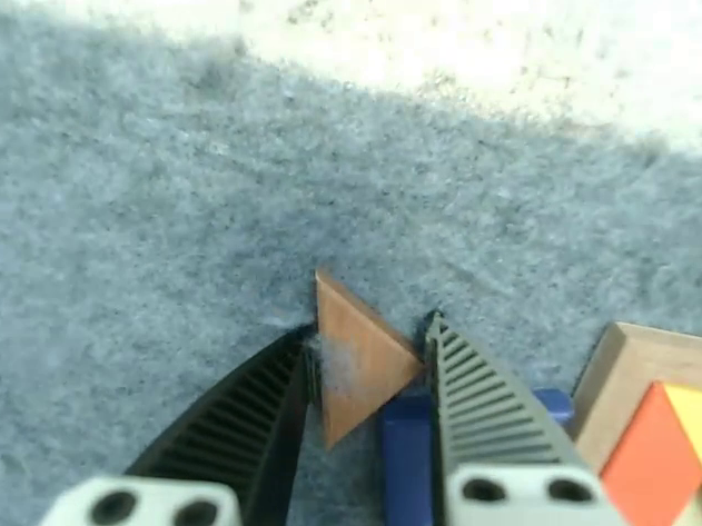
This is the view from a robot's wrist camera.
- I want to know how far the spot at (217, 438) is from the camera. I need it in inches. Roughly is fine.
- Maybe 4 in.
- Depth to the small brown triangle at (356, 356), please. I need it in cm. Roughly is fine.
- I'd estimate 11 cm.
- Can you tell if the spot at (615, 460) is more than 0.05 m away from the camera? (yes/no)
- yes
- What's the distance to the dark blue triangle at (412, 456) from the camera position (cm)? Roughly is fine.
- Estimated at 12 cm.
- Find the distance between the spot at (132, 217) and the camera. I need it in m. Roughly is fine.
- It's about 0.11 m away.
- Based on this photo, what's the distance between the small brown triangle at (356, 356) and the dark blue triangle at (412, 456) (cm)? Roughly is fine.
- Just about 3 cm.
